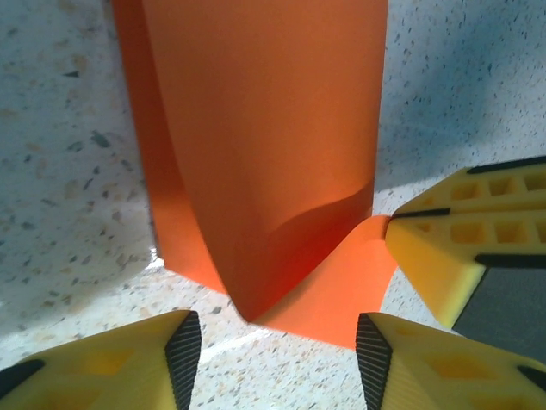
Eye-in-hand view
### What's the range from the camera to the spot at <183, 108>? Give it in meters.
0.091 m

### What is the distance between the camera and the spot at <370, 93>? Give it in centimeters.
13.0 cm

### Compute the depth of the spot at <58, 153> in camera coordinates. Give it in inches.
3.2 in

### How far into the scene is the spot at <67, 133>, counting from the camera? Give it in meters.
0.081 m

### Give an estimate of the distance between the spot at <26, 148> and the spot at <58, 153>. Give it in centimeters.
0.6 cm

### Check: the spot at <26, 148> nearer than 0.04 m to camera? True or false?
false

